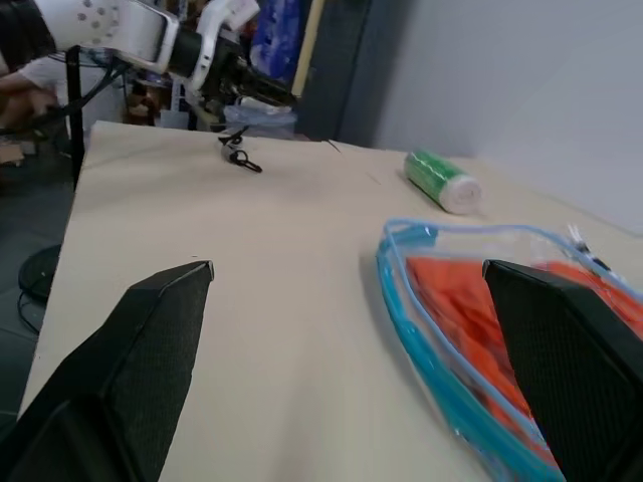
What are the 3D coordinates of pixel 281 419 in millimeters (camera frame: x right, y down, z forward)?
(-18, 94, 207)

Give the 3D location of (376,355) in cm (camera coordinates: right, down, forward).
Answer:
(3.9, 7.6, 25.9)

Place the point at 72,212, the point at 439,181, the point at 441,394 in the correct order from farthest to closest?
the point at 439,181 → the point at 72,212 → the point at 441,394

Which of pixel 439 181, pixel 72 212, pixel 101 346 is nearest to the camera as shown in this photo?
pixel 101 346

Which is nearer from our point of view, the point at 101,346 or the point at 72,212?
the point at 101,346

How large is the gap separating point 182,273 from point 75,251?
0.268 m

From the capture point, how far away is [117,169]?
429mm

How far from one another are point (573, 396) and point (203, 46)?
423 millimetres

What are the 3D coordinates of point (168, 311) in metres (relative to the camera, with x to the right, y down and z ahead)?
(-0.028, 0.013, 0.074)

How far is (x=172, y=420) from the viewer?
74mm

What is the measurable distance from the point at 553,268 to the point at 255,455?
300mm

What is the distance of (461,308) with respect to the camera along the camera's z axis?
29.1cm

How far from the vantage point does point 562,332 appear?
0.070 meters

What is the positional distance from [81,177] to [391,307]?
13.06 inches

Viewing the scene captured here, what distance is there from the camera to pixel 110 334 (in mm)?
62

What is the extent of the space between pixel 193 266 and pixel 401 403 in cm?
17.9

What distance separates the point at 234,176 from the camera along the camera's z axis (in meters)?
0.496

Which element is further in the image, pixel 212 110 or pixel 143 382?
pixel 212 110

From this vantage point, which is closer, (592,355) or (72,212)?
(592,355)

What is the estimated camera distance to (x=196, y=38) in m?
0.392

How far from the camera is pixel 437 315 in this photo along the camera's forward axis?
0.282 meters

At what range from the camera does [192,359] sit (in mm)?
87

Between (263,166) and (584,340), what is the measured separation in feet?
1.711
